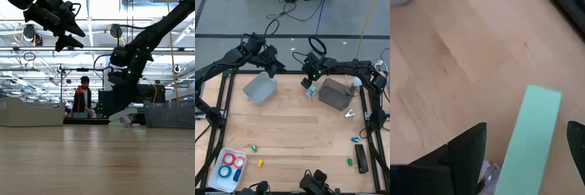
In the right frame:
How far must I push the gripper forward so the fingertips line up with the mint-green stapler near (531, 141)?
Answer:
1 cm.
